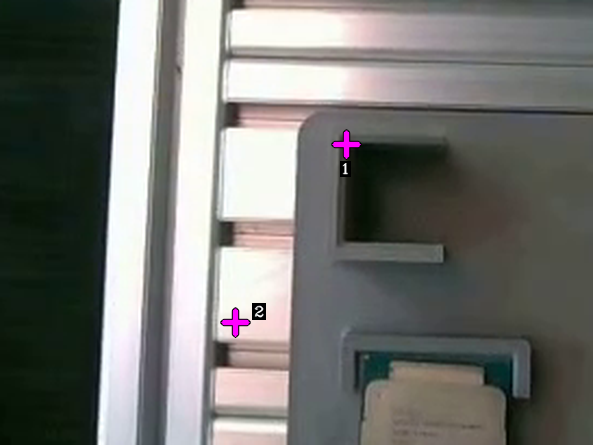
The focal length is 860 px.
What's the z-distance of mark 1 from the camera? about 24.2 centimetres
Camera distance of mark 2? about 29.1 centimetres
